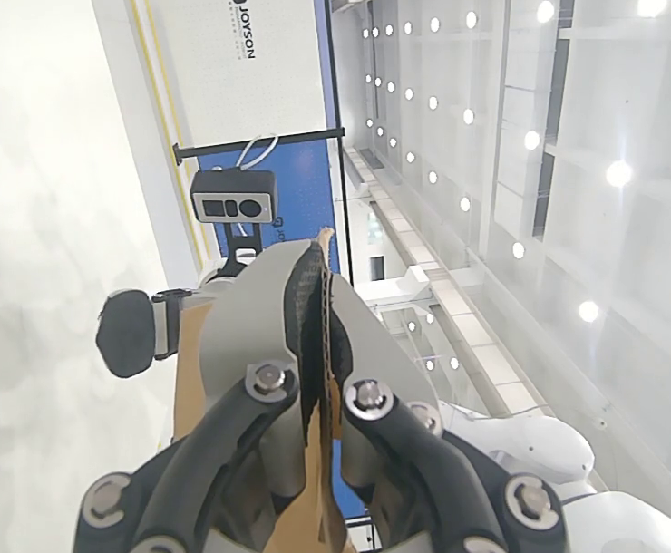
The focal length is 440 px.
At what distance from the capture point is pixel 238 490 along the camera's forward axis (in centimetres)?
7.7

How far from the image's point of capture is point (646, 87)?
3.947 metres

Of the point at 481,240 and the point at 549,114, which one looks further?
the point at 481,240

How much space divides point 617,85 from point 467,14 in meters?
2.714

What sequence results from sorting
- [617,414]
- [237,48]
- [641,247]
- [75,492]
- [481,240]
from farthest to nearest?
1. [481,240]
2. [617,414]
3. [641,247]
4. [237,48]
5. [75,492]

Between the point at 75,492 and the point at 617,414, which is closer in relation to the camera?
the point at 75,492

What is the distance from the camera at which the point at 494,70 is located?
5707mm

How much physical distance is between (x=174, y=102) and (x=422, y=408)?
10.714 feet

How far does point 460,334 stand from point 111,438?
6.466 m

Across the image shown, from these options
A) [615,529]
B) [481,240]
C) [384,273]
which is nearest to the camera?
[615,529]

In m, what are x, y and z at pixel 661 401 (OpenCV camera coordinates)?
(3.262, 1.244, 4.262)

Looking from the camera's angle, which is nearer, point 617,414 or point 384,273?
point 617,414

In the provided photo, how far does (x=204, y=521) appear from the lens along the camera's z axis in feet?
0.214

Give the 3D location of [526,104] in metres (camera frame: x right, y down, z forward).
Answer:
(2.397, -2.157, 5.458)

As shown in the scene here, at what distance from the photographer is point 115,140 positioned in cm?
54.3

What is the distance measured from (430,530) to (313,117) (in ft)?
10.408

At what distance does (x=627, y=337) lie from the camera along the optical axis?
454.3 cm

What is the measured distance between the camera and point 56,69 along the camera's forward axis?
0.411m

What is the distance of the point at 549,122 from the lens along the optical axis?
5.218m

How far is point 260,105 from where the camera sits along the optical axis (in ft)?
9.672

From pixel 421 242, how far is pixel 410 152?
1680 millimetres

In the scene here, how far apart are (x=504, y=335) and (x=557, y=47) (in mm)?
3709

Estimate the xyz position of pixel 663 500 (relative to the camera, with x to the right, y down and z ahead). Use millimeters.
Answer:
(3204, 2187, 4090)
